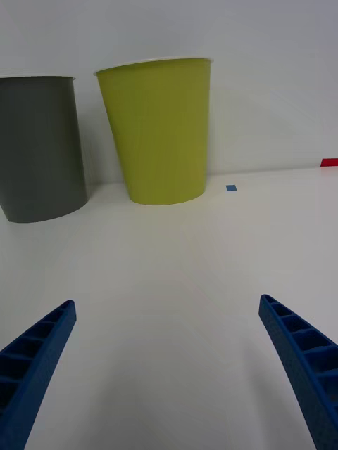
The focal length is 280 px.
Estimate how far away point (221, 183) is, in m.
0.586
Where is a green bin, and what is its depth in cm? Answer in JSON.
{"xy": [158, 134], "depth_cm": 44.5}
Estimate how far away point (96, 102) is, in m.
0.594
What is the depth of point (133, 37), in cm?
53.1
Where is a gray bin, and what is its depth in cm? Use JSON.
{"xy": [39, 151], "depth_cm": 44.6}
